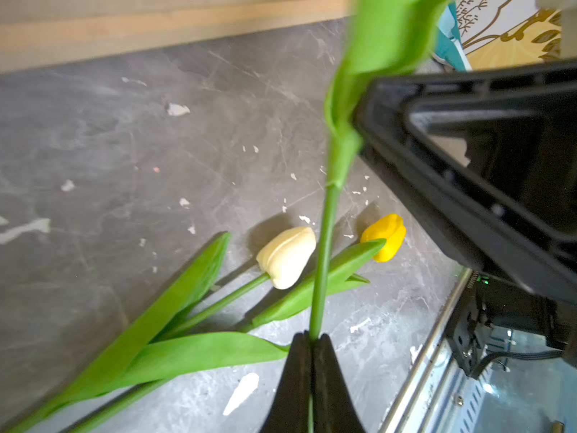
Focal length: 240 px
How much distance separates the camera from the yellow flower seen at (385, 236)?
about 21.3cm
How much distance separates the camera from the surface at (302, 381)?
about 6.9cm
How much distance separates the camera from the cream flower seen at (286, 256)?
about 16.2cm
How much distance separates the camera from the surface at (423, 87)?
about 6.2cm
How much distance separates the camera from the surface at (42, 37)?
about 11.2cm
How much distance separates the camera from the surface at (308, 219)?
about 20.8cm
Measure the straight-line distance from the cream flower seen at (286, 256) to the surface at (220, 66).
about 14.1cm
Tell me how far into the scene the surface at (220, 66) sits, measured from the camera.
about 18.4cm
